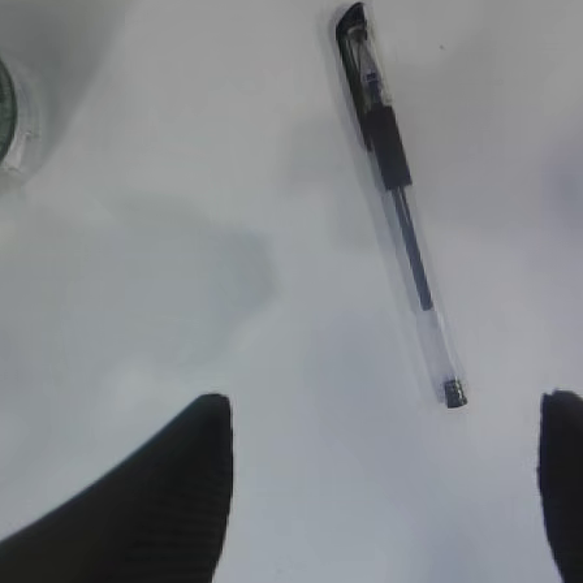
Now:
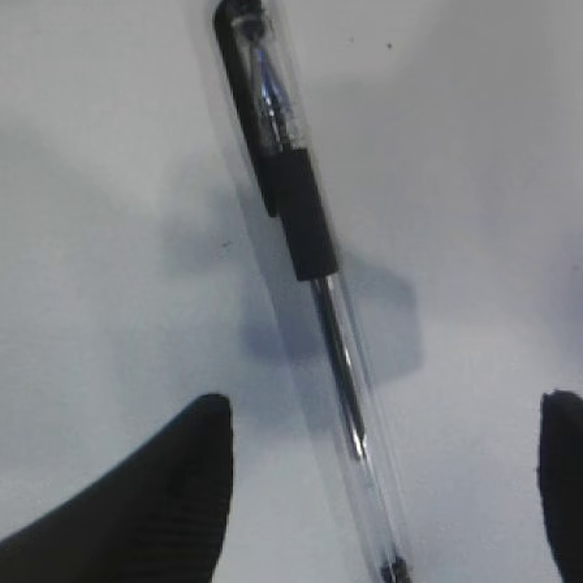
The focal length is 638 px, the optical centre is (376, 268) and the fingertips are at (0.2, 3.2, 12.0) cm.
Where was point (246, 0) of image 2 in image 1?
[356, 17]
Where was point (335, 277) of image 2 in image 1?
[409, 188]
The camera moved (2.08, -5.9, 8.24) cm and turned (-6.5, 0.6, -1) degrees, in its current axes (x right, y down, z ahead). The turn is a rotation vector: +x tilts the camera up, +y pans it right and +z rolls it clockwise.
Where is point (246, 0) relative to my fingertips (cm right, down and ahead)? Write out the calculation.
In image 1: (356, 17)
Lens distortion: small
Corrected for the turn = (356, 17) rotated by (6.5, -0.6, 1) degrees = (353, -71)
Parallax in x = 353 - 246 = 107 px
Pixels from centre = 353 - 376 = -23 px
Depth = (focal length * move right - pixels from centre * move ahead) / parallax = (638 * 2.08 - (-23) * 8.24) / 107 = (1327.04 - (-189.52)) / 107 = 1516.56 / 107 = 14.2 cm
Right of the camera = (x - centre x) * depth / focal length = (246 - 376) * 14.2 / 638 = -2.9 cm
Down from the camera = (y - centre y) * depth / focal length = (0 - 268) * 14.2 / 638 = -6.0 cm
From the fingertips = (right, down, depth) - fingertips = (-2.9, -6.0, 14.2) - (0.2, 3.2, 12.0) = (-3.1, -9.2, 2.2) cm
Between the fingers? no
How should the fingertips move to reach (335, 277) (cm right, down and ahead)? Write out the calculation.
In image 1: (409, 188)
Lens distortion: small
Corrected for the turn = (409, 188) rotated by (6.5, -0.6, 1) degrees = (405, 114)
Parallax in y = 114 - 277 = -163 px
Pixels from centre = 114 - 268 = -154 px
Depth = (focal length * move down - pixels from centre * move ahead) / parallax = (638 * (-5.9) - (-154) * 8.24) / (-163) = (-3764.2 - (-1268.96)) / (-163) = -2495.24 / (-163) = 15.3 cm
Right of the camera = (x - centre x) * depth / focal length = (335 - 376) * 15.3 / 638 = -1.0 cm
Down from the camera = (y - centre y) * depth / focal length = (277 - 268) * 15.3 / 638 = 0.2 cm
From the fingertips = (right, down, depth) - fingertips = (-1.0, 0.2, 15.3) - (0.2, 3.2, 12.0) = (-1.2, -3.0, 3.3) cm
Between the fingers? no
